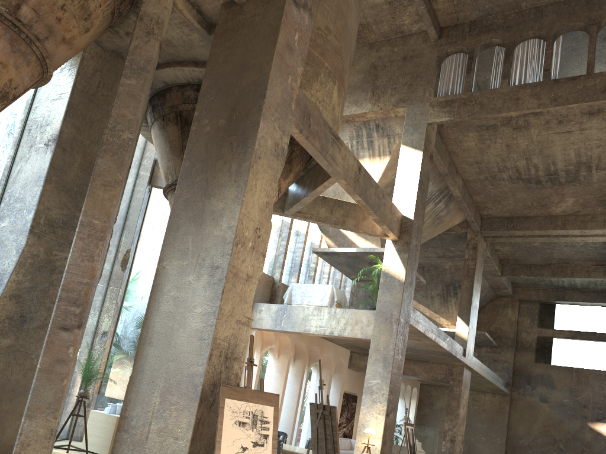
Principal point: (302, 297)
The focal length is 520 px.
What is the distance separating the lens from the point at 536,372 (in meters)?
25.6

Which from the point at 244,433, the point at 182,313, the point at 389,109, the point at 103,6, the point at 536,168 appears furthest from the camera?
the point at 536,168

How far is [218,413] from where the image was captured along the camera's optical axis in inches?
201

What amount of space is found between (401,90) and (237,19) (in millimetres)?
7838

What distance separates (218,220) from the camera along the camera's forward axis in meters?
5.88

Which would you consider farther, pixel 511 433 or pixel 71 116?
pixel 511 433

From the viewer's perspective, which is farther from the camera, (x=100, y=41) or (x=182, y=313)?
(x=100, y=41)

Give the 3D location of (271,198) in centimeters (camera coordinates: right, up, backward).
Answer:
(-38, 118, -624)

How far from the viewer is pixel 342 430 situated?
65.8 ft

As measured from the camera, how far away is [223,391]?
5.20 m

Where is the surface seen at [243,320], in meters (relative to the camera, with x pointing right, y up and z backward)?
(-0.67, -0.27, -5.89)

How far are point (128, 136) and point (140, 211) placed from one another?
5488 millimetres

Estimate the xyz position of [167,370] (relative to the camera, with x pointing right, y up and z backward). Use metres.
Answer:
(-1.47, -0.80, -5.65)

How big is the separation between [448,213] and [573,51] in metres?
6.10

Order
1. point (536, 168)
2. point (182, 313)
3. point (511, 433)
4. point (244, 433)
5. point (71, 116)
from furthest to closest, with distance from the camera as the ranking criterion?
point (511, 433)
point (536, 168)
point (71, 116)
point (182, 313)
point (244, 433)

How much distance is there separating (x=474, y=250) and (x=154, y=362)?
612 inches

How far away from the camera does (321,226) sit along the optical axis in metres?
16.2

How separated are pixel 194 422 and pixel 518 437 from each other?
23647 millimetres

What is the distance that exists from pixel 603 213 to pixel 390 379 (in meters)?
10.7

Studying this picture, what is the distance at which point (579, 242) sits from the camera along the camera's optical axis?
1970cm

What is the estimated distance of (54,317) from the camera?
5.65 meters

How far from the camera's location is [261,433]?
5296 millimetres

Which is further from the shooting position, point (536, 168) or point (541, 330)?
point (541, 330)
